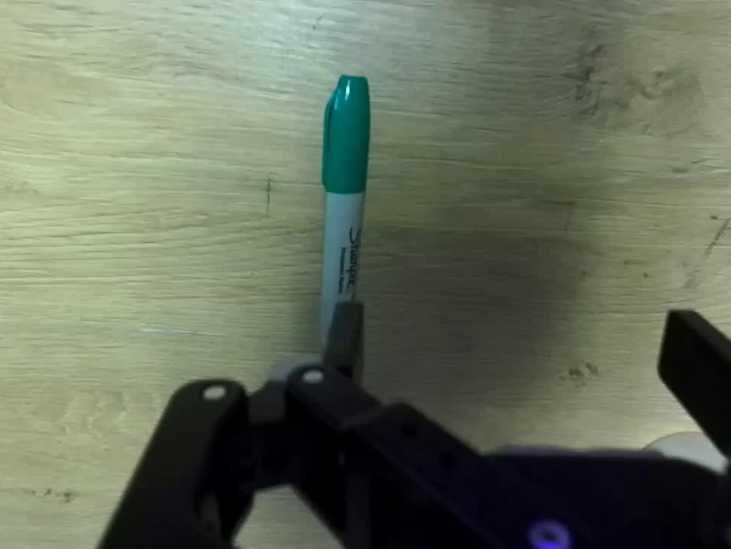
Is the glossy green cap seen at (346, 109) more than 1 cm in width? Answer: Yes.
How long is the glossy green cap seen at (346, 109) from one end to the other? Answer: Roughly 5.2 cm.
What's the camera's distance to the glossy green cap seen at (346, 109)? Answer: Roughly 24.4 cm.
